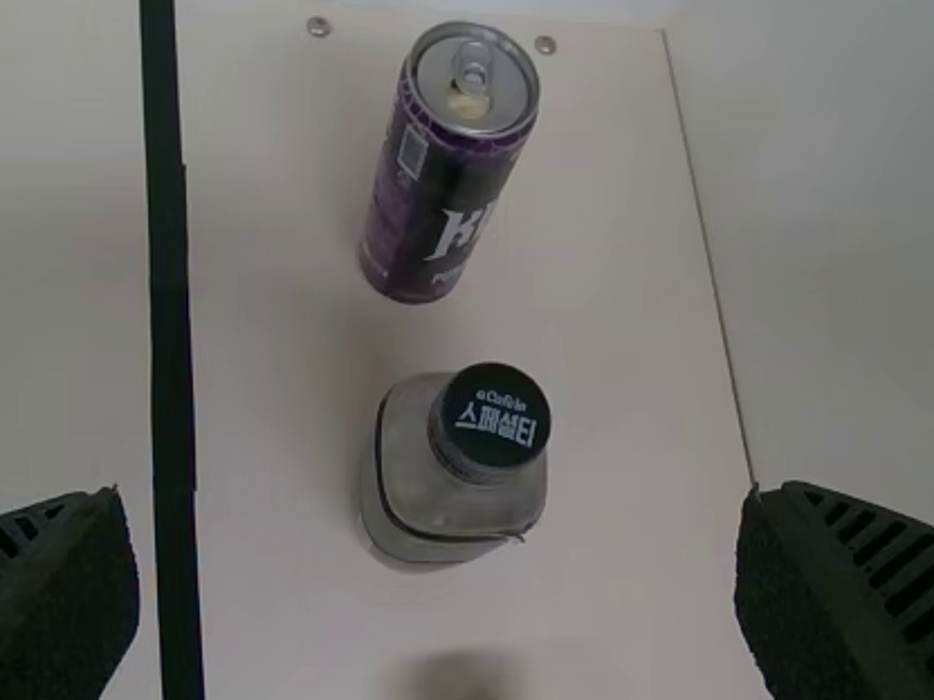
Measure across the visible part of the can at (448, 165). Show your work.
Real span ~ 5.6 cm
Endpoints: (381, 149), (506, 179)
Span in pixels = sqrt((506 - 381)**2 + (179 - 149)**2) = 129 px
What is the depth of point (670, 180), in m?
0.550
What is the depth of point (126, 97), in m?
0.470
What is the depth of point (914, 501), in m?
0.399
